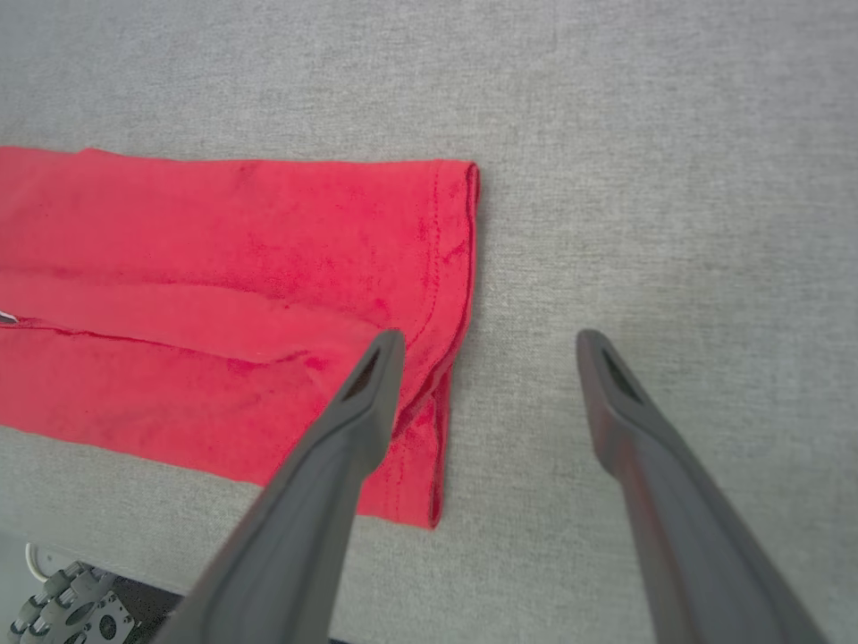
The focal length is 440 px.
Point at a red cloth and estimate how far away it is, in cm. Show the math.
Position in the image: (201, 280)
Endpoints: (186, 466), (195, 162)
Span in the image = sqrt((195 - 186)^2 + (466 - 162)^2) = 304 px
Real span: about 14.2 cm
Distance = focal length * real span / span in the image = 440 * 14.2 / 304 = 20.6 cm
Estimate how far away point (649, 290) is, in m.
0.160
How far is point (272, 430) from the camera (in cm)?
18.7
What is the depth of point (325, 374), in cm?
17.8
